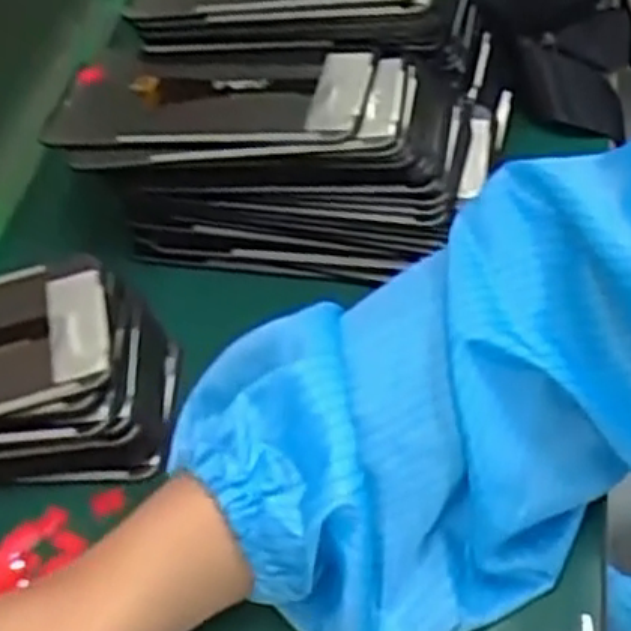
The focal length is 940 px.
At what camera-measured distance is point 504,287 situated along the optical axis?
33.5 cm

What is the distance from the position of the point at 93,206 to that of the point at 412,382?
213mm

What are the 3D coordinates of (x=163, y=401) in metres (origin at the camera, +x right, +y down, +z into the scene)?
(-0.068, 0.038, 0.424)

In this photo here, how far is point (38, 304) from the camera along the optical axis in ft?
1.342

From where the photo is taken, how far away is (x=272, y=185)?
1.419 feet

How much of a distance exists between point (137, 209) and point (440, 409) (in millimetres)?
206

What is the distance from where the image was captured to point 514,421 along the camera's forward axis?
0.335 metres

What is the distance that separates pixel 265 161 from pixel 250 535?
0.178 meters

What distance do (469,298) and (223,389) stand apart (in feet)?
0.319

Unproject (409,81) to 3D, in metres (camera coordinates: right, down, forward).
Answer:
(0.043, -0.107, 0.427)

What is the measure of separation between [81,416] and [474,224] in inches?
6.80

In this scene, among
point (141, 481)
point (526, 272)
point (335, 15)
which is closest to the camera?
point (526, 272)

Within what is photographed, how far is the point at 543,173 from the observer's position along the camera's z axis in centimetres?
35.2

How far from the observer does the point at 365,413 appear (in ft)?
1.070

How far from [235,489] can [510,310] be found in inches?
4.45

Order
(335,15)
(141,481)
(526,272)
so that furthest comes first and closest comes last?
(335,15) → (141,481) → (526,272)

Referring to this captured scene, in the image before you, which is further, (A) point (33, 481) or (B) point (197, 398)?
(A) point (33, 481)

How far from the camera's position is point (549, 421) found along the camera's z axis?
34.3 cm

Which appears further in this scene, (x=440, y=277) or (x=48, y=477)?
(x=48, y=477)

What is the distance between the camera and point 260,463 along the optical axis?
32.1cm

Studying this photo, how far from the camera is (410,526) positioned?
34.3 centimetres

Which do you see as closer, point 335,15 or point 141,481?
point 141,481

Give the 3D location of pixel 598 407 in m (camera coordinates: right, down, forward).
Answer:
(0.099, 0.032, 0.327)
